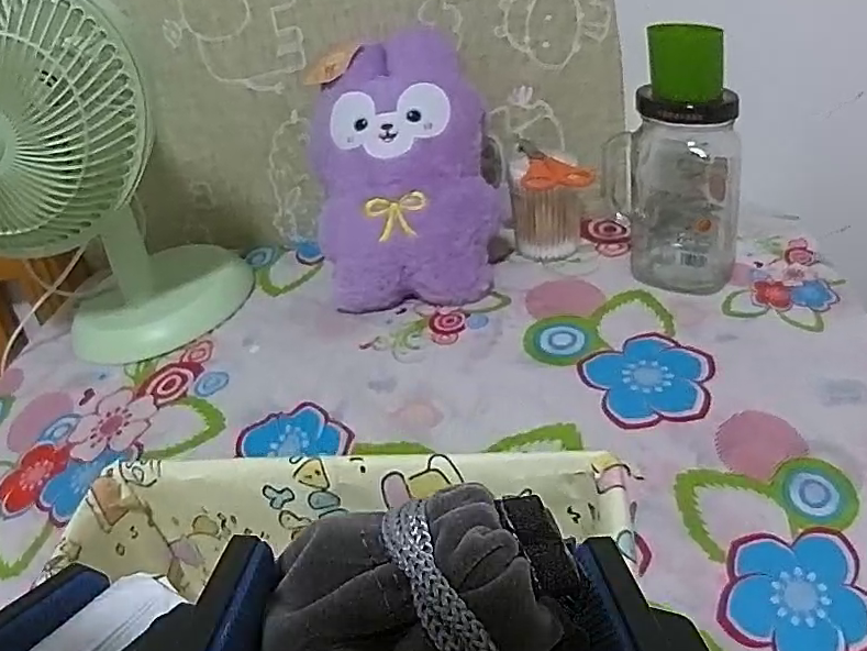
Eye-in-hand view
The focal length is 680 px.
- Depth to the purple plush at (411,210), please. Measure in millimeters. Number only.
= 462
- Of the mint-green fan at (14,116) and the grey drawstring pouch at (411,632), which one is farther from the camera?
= mint-green fan
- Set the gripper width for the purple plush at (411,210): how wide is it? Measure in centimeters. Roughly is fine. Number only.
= 12
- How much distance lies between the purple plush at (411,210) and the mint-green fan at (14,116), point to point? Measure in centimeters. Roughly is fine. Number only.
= 28
